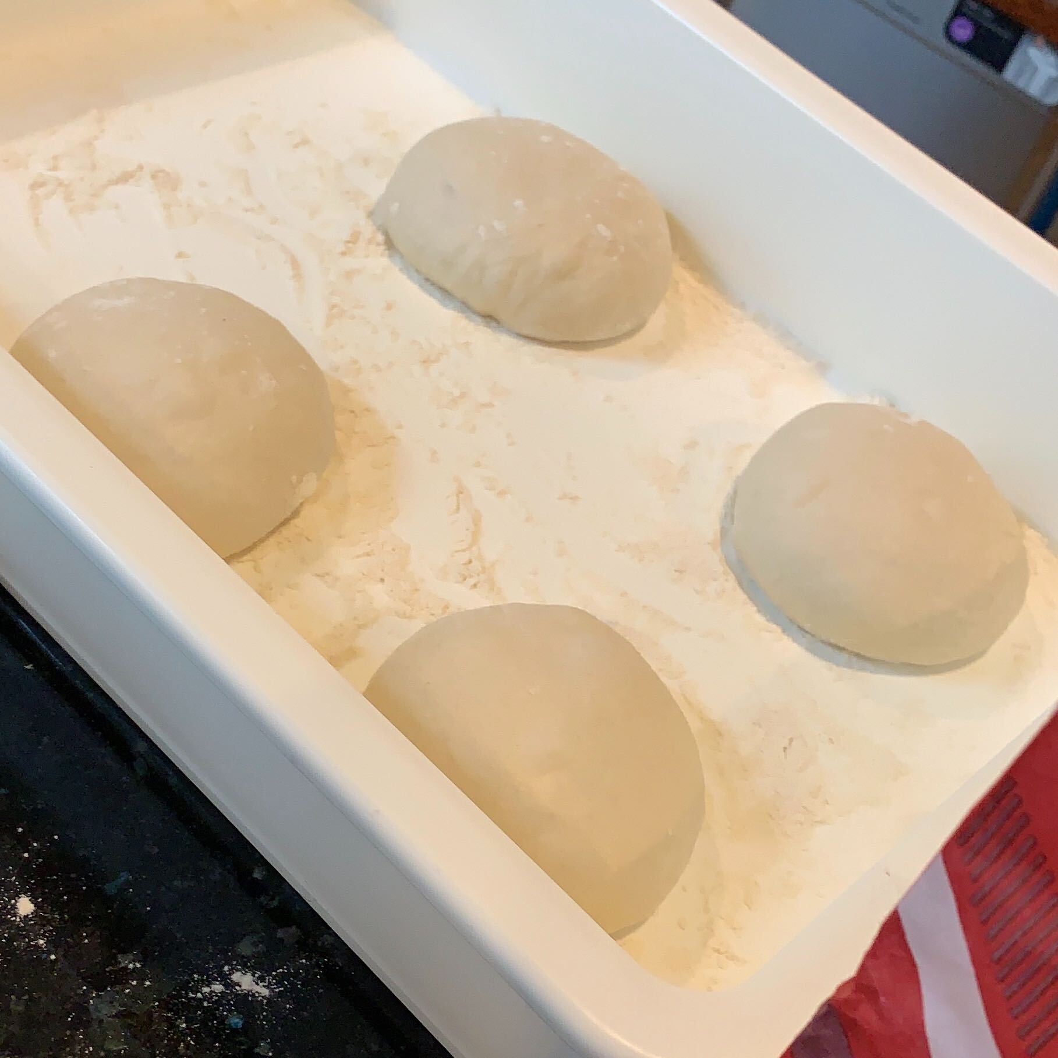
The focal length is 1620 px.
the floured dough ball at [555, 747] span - 10.5 cm.
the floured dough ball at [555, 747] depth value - 47.8 cm.
